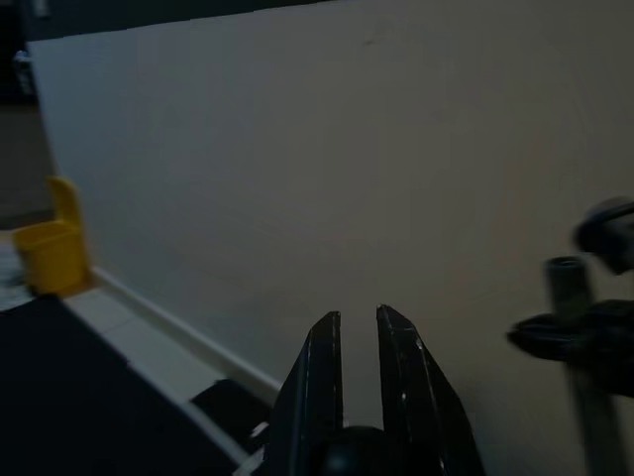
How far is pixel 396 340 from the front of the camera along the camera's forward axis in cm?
9.0

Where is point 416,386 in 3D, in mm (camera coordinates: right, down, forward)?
(19, 29, 77)

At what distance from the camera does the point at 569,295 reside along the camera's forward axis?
0.862 ft

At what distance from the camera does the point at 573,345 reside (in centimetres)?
26.7

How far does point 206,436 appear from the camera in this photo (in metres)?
1.01

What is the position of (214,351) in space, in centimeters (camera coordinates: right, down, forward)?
(-31.7, 34.5, 119.7)

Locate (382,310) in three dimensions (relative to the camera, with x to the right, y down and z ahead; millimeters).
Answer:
(17, 20, 107)

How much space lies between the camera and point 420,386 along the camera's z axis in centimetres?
7.7

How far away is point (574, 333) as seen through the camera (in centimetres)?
26.8

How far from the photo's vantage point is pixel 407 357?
3.32 inches

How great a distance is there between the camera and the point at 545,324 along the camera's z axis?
29.2 cm

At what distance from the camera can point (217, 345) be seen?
46.90 inches
